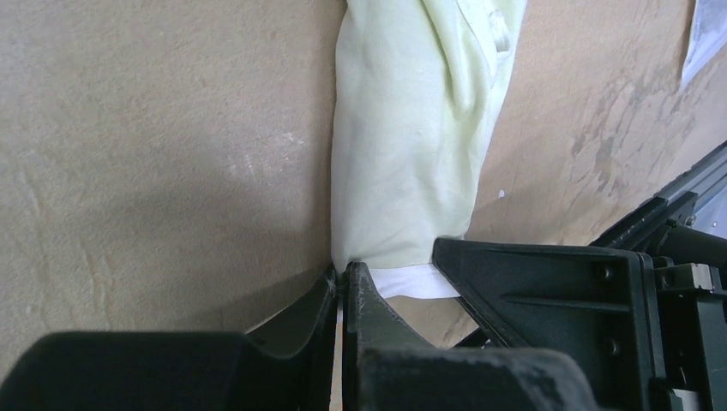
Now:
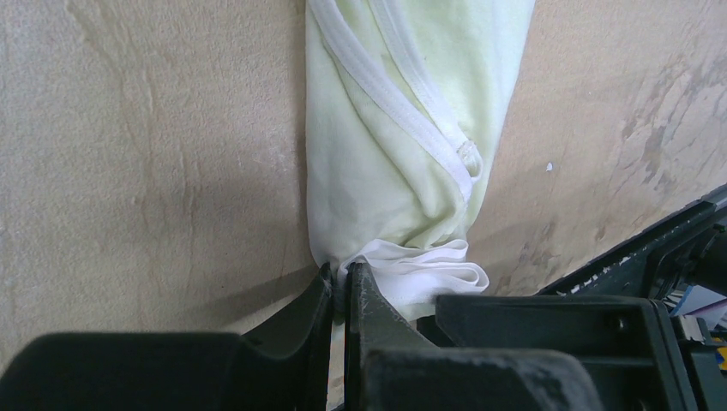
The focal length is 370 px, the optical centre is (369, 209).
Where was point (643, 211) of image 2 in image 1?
[599, 218]
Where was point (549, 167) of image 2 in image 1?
[501, 194]
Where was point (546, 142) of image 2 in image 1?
[495, 171]
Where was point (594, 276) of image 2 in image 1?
hidden
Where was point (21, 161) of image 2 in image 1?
out of view
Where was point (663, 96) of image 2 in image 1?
[609, 109]
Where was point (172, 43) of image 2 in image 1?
[52, 140]
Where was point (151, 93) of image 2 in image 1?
[33, 197]
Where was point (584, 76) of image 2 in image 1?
[528, 103]
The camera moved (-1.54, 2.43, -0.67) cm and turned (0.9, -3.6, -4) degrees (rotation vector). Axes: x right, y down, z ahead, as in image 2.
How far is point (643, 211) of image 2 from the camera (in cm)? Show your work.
In image 1: (599, 218)
Lens distortion: small
Corrected for the turn = (599, 218) rotated by (-0.9, 3.6, 4) degrees = (631, 242)
Shift in y = 242 − 211 = 31 px
Pixels from centre = 242 − 209 = 33 px
Depth = (focal length × move down − pixels from centre × move ahead) ÷ shift = (370 × 2.43 − 33 × (-0.67)) ÷ 31 = (899.1 − (-22.11)) ÷ 31 = 921.21 ÷ 31 = 29.7 cm
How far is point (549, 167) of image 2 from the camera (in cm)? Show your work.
In image 1: (501, 194)
Lens distortion: small
Corrected for the turn = (501, 194) rotated by (-0.9, 3.6, 4) degrees = (528, 210)
Shift in y = 210 − 167 = 43 px
Pixels from centre = 210 − 209 = 1 px
Depth = (focal length × move down − pixels from centre × move ahead) ÷ shift = (370 × 2.43 − 1 × (-0.67)) ÷ 43 = (899.1 − (-0.67)) ÷ 43 = 899.77 ÷ 43 = 20.9 cm
